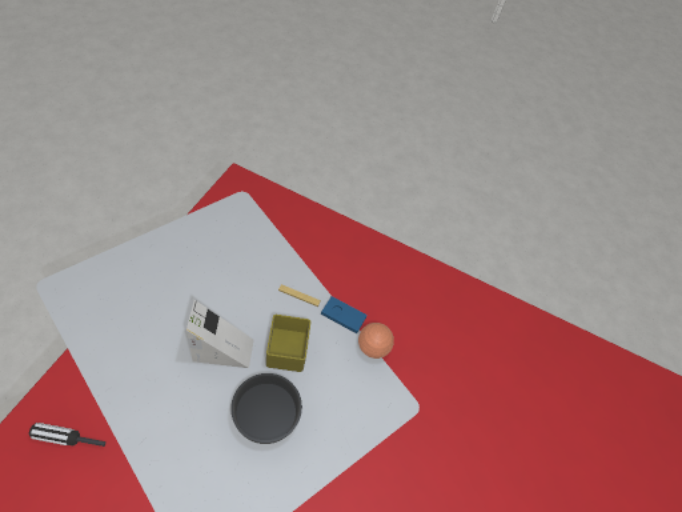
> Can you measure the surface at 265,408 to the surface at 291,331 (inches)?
5
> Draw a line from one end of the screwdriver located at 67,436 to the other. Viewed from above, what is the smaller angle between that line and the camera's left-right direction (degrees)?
9
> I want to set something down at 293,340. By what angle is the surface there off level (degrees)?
0
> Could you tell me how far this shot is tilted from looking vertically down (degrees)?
35
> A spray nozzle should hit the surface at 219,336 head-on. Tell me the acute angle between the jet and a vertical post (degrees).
51
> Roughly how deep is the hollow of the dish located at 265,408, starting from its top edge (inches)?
1
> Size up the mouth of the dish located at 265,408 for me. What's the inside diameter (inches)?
4
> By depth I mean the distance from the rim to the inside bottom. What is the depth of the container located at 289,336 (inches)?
2
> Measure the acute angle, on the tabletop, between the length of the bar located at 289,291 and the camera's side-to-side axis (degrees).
21
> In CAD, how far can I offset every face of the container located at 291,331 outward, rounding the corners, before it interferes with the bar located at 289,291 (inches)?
2
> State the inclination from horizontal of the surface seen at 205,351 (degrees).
90
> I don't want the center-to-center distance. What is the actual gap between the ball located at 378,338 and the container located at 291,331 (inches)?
3
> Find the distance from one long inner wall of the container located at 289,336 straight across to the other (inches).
2
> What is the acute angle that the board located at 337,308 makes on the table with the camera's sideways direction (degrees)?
28
